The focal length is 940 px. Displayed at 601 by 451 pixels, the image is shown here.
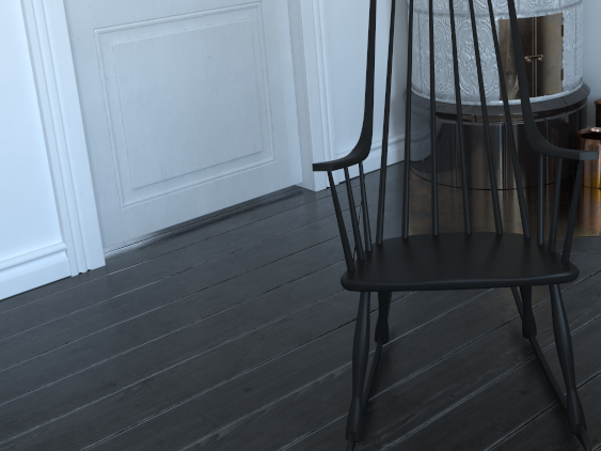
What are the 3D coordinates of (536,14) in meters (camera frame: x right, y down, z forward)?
(0.88, -0.79, 3.40)

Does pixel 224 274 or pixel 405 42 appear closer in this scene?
pixel 224 274

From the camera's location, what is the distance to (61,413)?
2407mm

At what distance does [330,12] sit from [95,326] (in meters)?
1.56

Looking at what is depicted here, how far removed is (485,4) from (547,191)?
0.75m

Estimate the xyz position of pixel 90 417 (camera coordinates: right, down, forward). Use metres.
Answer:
(-0.51, 0.46, 2.37)

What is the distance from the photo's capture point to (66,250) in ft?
10.4

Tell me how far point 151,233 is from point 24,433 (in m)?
1.26

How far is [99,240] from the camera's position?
3.23 meters

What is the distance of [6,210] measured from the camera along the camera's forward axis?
303 cm

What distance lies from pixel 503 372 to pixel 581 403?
0.75 ft

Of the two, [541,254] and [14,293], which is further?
[14,293]

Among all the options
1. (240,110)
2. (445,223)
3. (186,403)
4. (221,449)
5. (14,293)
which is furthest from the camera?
(240,110)

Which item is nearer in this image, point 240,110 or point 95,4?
point 95,4

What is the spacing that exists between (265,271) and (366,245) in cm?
86

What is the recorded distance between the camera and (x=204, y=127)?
11.4ft

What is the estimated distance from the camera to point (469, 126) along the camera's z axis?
140 inches

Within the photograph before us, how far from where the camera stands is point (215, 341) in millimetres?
2676

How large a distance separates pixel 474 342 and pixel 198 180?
54.8 inches

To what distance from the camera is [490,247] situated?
224cm

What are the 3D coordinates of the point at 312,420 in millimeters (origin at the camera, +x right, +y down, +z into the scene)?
(30, 460, 2261)

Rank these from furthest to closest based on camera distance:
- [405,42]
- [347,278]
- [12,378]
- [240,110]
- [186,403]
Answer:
1. [405,42]
2. [240,110]
3. [12,378]
4. [186,403]
5. [347,278]

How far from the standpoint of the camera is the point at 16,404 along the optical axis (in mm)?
2465
